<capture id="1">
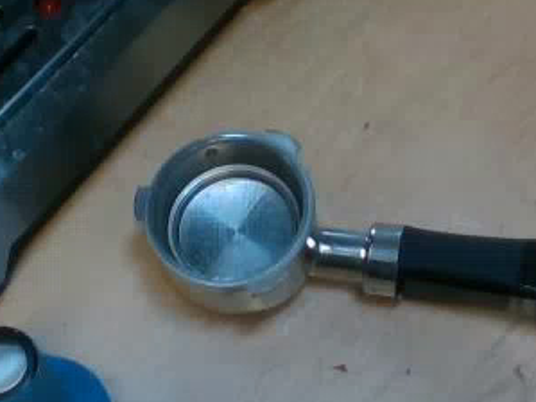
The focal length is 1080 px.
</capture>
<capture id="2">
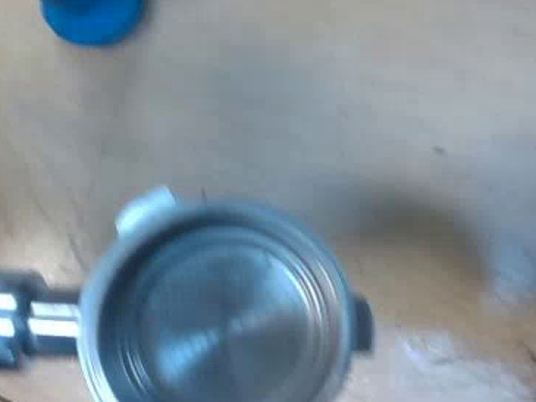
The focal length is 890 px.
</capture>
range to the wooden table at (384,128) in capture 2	36.6cm
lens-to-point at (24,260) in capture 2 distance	41.6cm
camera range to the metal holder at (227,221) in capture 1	39.3cm
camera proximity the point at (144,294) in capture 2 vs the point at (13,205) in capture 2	The point at (144,294) in capture 2
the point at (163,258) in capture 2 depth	20.7cm
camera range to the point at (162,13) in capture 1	40.0cm
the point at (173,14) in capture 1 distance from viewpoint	40.5cm
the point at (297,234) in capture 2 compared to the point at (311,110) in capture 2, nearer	The point at (297,234) in capture 2
